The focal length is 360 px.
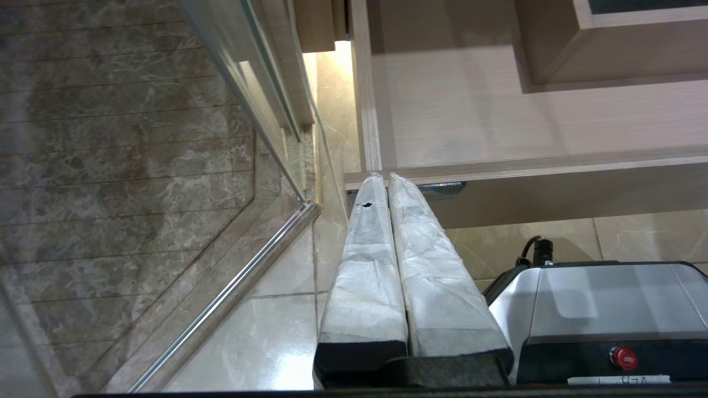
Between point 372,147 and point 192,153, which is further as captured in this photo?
point 192,153

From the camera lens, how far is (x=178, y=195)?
0.681m

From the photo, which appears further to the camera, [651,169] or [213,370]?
[213,370]

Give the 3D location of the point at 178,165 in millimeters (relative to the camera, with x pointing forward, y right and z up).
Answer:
(701, -326, 69)

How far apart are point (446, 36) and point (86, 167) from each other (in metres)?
0.692

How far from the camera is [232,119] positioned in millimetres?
735

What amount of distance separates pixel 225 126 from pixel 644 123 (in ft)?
2.291

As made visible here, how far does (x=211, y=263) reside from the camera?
643 millimetres

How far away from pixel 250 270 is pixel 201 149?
0.868ft

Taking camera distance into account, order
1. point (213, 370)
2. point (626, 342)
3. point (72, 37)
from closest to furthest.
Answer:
point (626, 342), point (213, 370), point (72, 37)

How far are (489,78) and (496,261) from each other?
359mm

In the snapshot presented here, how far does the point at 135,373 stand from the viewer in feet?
1.936

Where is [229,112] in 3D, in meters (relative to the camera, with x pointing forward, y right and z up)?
(0.738, -0.239, 0.182)

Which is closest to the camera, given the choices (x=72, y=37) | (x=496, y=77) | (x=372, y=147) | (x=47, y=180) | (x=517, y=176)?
(x=517, y=176)

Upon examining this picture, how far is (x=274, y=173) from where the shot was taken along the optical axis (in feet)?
2.334

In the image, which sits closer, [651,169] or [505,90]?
[651,169]

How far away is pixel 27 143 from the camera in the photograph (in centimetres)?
71.2

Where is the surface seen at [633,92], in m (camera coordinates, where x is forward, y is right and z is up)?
(0.487, 0.400, 0.151)

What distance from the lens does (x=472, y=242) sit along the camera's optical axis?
694 mm

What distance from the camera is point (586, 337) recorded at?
0.415 m

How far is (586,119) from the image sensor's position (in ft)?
1.556

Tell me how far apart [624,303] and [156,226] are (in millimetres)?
730

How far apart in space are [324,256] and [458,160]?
326 mm
